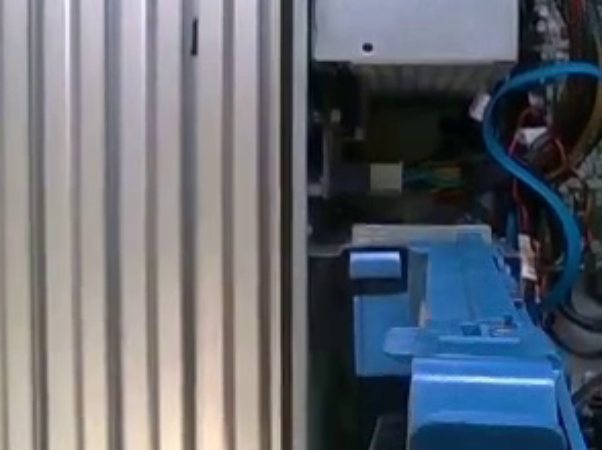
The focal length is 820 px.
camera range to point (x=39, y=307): 17.0 inches
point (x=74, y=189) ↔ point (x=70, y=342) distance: 3.1 inches
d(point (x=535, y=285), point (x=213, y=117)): 7.3 inches
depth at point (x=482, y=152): 13.8 inches
